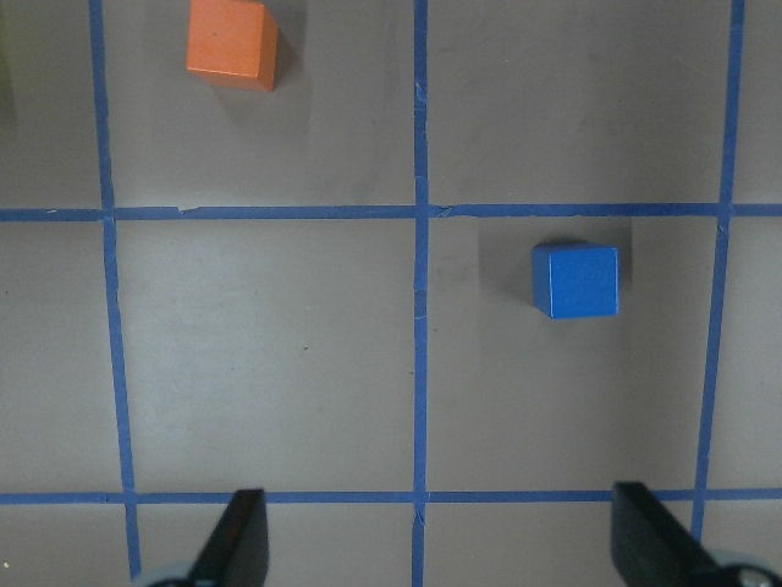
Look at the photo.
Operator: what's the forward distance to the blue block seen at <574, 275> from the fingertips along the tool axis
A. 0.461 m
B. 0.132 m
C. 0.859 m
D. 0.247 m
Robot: D. 0.247 m
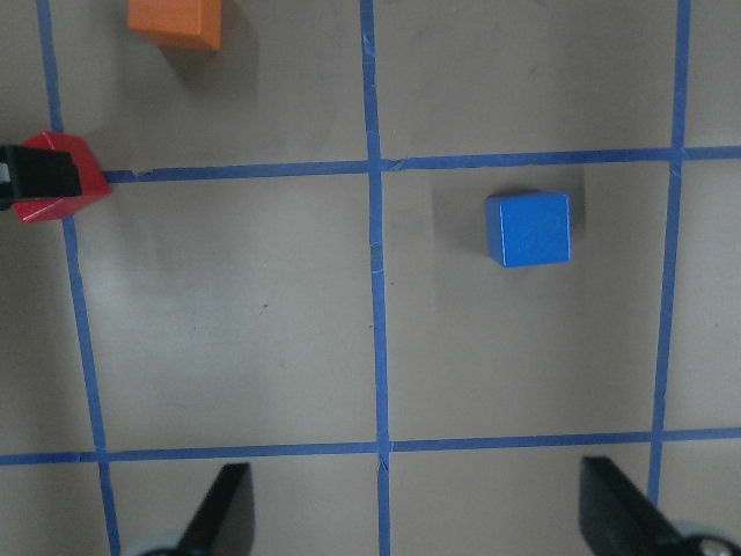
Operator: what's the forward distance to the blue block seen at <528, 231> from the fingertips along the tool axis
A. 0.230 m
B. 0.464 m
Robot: A. 0.230 m
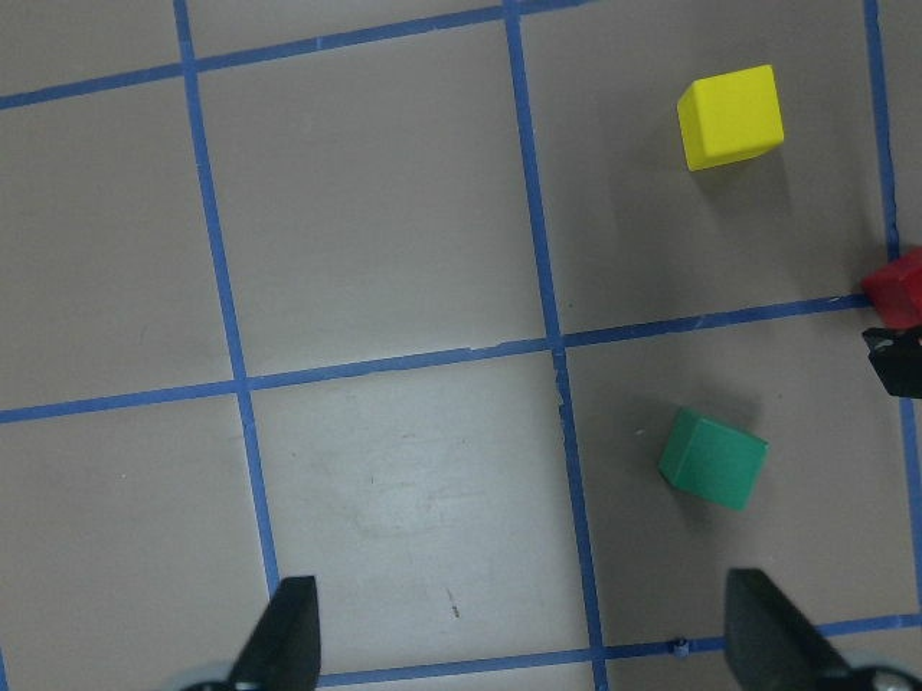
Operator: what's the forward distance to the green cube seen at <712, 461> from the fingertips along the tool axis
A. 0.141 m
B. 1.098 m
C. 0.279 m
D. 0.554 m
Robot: C. 0.279 m
